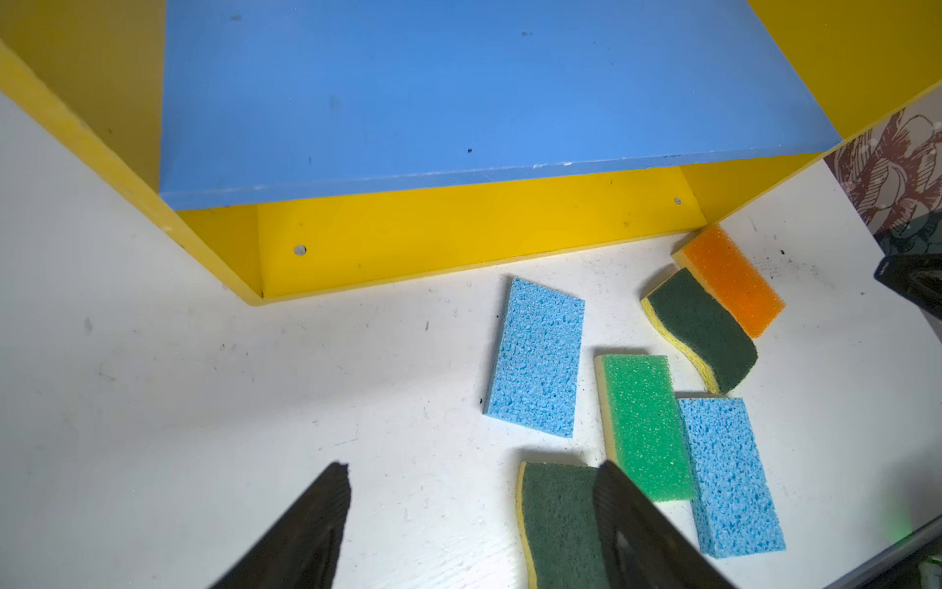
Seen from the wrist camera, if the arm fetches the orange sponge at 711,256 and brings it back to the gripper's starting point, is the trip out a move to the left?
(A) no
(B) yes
(A) no
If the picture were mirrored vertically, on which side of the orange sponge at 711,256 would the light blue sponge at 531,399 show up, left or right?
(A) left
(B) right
(A) left
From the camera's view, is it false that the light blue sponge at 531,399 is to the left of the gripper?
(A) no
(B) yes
(B) yes
